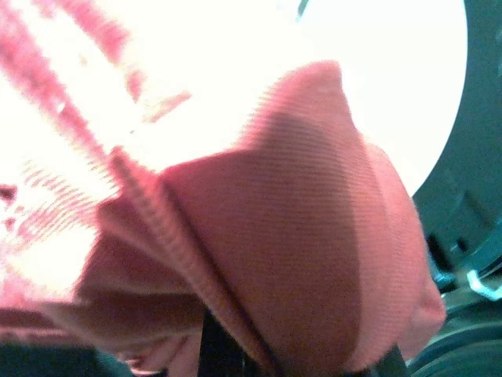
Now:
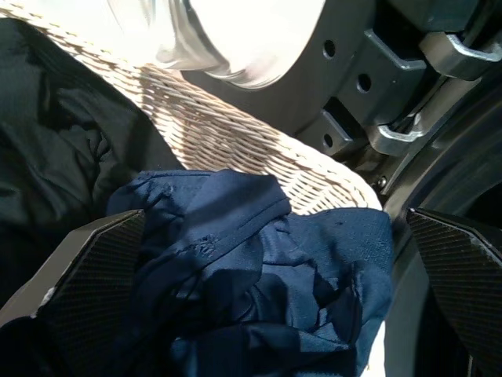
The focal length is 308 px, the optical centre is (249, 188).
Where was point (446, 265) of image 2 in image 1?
on the gripper
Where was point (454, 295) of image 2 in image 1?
on the gripper
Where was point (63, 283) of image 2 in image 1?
on the gripper
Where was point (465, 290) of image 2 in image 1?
on the gripper
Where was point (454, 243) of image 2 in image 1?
on the gripper
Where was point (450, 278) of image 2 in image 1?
on the gripper
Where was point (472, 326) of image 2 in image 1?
on the gripper
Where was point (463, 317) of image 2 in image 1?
on the gripper
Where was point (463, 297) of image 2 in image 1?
on the gripper
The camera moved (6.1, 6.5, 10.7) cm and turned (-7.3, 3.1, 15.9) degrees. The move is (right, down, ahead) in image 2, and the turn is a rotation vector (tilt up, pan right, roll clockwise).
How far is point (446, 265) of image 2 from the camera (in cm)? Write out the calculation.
Same point in image 1: it moves with the camera, so can't triangulate
Depth by eye ≈ 8.5 cm
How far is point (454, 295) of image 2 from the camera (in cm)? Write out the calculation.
Same point in image 1: it moves with the camera, so can't triangulate
Depth by eye ≈ 8.2 cm
